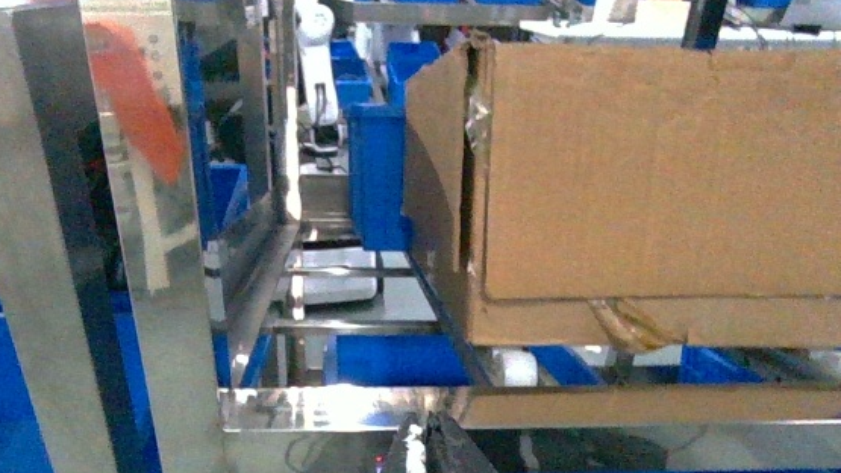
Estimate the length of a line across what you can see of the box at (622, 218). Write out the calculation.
True size ≈ 18.0 cm
Edge pixels: (619, 346), (628, 49)
Size in pixels = √((628 - 619)² + (346 - 49)²) = 297 px
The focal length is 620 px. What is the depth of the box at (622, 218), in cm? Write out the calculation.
Distance from the camera = focal length × true size / size in pixels = 620 × 18.0 / 297 = 37.6 cm
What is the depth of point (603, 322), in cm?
39.8
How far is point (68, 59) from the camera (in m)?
0.249
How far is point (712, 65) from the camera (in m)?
0.346
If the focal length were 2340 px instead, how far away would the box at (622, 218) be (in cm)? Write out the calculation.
Distance from the camera = focal length × true size / size in pixels = 2340 × 18.0 / 297 = 141.8 cm
